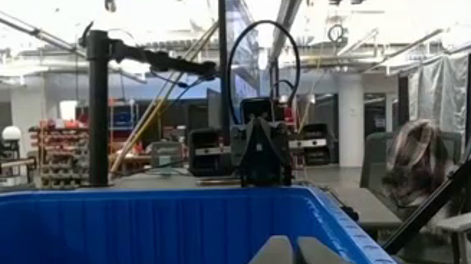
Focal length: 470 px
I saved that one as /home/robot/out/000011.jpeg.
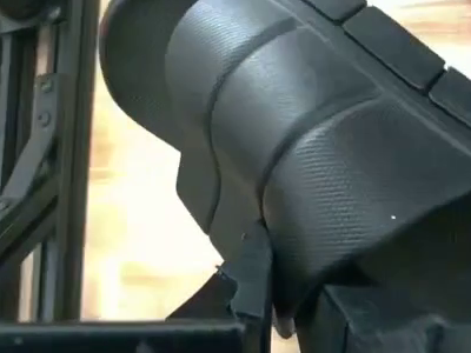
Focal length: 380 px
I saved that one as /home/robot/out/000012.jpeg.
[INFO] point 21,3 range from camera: 0.8 ft
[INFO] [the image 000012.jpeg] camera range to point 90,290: 0.8 ft
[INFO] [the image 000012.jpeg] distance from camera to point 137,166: 0.8 ft
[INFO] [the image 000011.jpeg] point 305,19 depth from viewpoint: 16.6 ft
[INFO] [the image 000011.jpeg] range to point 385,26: 16.5 ft
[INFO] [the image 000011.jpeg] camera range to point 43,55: 17.6 ft
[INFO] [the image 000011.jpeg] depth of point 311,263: 0.3 ft
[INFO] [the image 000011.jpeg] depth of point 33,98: 17.6 ft
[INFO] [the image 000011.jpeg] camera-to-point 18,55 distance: 17.5 ft
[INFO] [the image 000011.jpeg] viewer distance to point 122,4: 16.9 ft
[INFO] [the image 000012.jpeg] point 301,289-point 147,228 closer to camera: point 301,289
